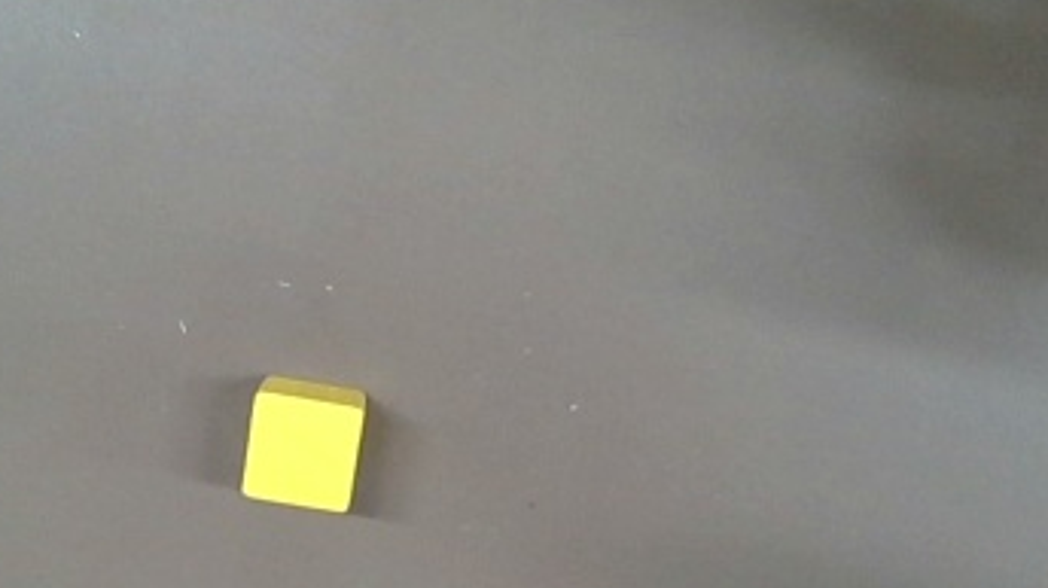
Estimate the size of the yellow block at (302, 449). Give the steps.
Physical size ≈ 5.7 cm
Edges: (294, 502), (314, 382)
Size in pixels = √((314 − 294)² + (502 − 382)²) = 122 px
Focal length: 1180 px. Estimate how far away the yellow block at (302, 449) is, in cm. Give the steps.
Depth = focal length × physical size ÷ size in pixels = 1180 × 5.7 ÷ 122 = 55.1 cm
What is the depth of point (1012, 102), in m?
0.53
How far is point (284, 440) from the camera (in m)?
0.55
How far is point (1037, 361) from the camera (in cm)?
55.6
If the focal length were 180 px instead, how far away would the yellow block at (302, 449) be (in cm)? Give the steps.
Depth = focal length × physical size ÷ size in pixels = 180 × 5.7 ÷ 122 = 8.4 cm
